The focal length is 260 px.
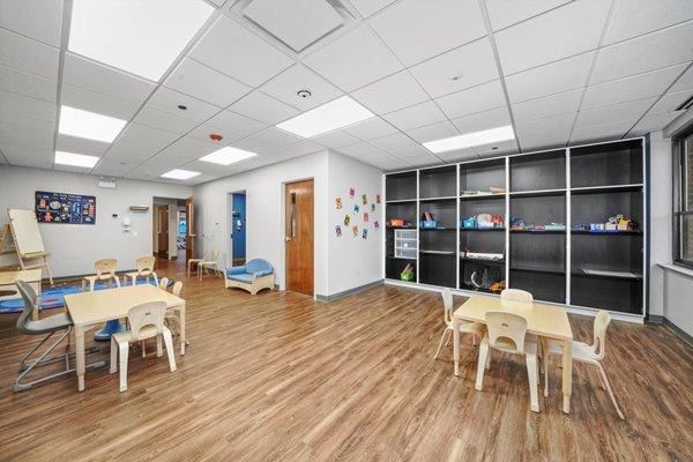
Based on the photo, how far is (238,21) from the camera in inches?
72.4

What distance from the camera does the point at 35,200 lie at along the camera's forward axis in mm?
6203

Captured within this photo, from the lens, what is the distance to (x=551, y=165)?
4711 millimetres

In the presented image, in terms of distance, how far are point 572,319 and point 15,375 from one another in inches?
264

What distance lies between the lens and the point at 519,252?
4.95 m

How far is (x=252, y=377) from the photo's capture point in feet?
8.02

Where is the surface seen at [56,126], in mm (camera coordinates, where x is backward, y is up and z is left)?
(-3680, 1478, 4108)

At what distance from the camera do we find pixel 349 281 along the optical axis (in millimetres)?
5309

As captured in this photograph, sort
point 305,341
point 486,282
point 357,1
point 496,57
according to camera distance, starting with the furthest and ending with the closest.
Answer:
point 486,282
point 305,341
point 496,57
point 357,1

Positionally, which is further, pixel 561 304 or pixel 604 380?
pixel 561 304

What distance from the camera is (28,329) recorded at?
233 centimetres

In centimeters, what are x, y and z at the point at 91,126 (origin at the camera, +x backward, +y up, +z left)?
(-374, 150, 366)

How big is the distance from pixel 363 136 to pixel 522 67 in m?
2.18

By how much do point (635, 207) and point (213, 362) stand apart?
245 inches

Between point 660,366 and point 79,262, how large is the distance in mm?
11001

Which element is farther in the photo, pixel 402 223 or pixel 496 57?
pixel 402 223

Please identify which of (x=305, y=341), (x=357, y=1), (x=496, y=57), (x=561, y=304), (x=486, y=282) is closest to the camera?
(x=357, y=1)

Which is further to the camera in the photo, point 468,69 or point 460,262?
point 460,262

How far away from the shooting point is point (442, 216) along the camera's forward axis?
5848mm

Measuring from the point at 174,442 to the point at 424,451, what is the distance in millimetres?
1608

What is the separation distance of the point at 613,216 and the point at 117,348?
6.91 meters

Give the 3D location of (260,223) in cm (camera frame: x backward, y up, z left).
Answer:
(-605, 17, 200)

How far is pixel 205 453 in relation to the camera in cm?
162
